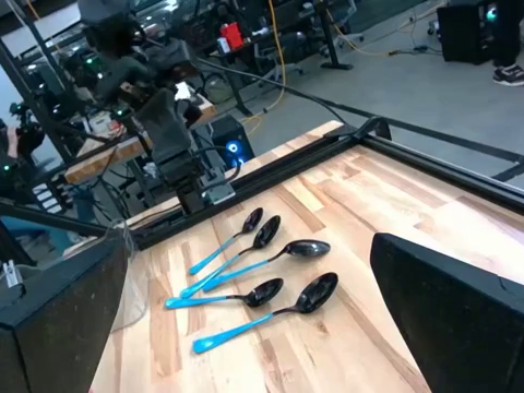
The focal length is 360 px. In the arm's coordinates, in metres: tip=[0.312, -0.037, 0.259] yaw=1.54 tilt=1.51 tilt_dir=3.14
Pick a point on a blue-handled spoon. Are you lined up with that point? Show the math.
Blue-handled spoon: at (317, 293)
Going straight down, the gripper lands: below the picture
Offset right in the picture ≈ -0.001 m
Offset up in the picture ≈ 0.255 m
Picture right, in the arm's axes = (cos(yaw), sin(yaw)) = (cos(1.54), sin(1.54)) = (0.031, 1.000)
Picture up, in the arm's axes = (-sin(yaw), cos(yaw)) = (-1.000, 0.031)
Move = offset right × picture right + offset up × picture up = -0.001 × (0.031, 1.000) + 0.255 × (-1.000, 0.031) = (-0.255, 0.007) m
Goal = tip + move = (0.312, -0.037) + (-0.255, 0.007) = (0.057, -0.030) m
Distance to move = √((-0.255)² + 0.007²) = 0.255 m
Lined up (within 0.02 m)? 0.255 ≥ 0.02, so no
